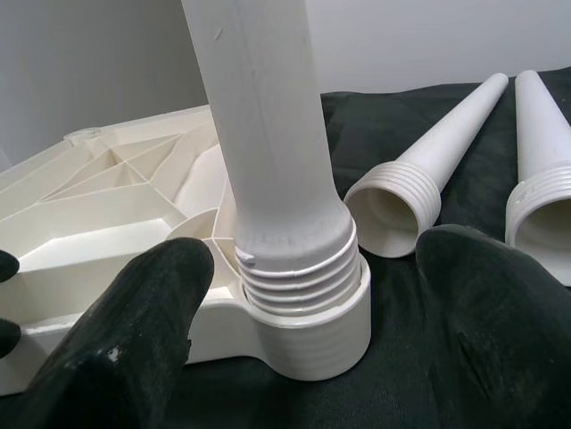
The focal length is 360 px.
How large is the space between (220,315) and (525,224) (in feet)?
0.470

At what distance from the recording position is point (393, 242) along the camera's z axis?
207mm

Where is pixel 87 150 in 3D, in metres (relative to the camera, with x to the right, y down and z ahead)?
(-0.198, -0.058, 0.364)

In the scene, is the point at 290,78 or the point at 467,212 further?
the point at 467,212

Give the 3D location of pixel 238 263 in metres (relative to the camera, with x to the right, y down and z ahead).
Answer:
(-0.017, 0.019, 0.131)

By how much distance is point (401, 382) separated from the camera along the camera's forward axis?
0.445ft

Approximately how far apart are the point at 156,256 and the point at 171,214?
0.660 ft

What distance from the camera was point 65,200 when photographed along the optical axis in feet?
0.927

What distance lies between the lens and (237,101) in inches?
3.92

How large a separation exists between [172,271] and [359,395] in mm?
95

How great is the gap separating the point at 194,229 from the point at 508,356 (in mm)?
172

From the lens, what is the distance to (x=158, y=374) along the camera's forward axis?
0.220 ft

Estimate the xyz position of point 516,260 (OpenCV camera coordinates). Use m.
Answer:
(0.044, 0.010, 0.068)

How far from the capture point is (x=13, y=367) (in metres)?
0.157

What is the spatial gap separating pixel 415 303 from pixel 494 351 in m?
0.109

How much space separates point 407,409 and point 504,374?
0.072 m

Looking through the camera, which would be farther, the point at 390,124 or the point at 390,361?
the point at 390,124

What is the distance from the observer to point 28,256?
0.878ft

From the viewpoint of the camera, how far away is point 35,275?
17.4 centimetres

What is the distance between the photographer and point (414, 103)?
1.546 ft

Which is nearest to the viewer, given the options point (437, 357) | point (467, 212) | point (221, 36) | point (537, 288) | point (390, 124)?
point (537, 288)

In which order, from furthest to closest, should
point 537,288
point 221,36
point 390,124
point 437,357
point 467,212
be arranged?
1. point 390,124
2. point 467,212
3. point 437,357
4. point 221,36
5. point 537,288

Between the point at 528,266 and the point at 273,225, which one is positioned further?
the point at 273,225
